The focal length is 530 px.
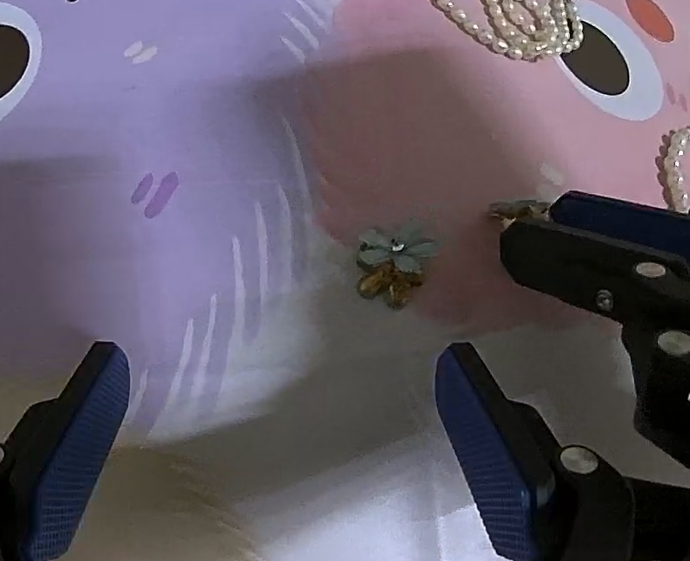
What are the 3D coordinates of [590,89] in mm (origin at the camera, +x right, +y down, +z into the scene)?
(103, -74, 193)

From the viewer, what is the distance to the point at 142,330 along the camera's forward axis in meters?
0.134

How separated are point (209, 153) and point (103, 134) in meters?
0.034

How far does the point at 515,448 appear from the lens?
0.083 m

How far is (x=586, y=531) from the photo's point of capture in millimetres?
64

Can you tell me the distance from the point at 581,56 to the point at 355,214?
0.130m

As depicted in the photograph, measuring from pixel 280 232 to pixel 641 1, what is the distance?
236mm

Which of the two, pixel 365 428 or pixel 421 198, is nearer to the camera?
pixel 365 428

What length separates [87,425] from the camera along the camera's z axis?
90mm

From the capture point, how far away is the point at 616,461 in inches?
6.00

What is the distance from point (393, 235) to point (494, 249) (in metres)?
0.034

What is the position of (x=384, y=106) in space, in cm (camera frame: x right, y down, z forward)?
(1.4, -5.6, 16.8)

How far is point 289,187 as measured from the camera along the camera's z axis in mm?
154

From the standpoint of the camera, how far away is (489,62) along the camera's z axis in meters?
0.184

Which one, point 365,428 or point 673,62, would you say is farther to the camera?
point 673,62

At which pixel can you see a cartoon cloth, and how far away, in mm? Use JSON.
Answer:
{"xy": [72, 112], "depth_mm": 146}

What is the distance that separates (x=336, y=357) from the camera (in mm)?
143

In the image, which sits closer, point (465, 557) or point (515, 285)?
point (465, 557)
